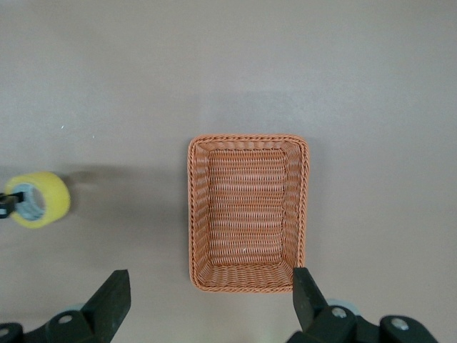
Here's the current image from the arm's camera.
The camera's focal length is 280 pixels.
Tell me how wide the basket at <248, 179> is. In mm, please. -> 240 mm
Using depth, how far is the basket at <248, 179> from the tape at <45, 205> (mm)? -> 450 mm
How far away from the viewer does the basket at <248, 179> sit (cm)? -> 61.3 cm
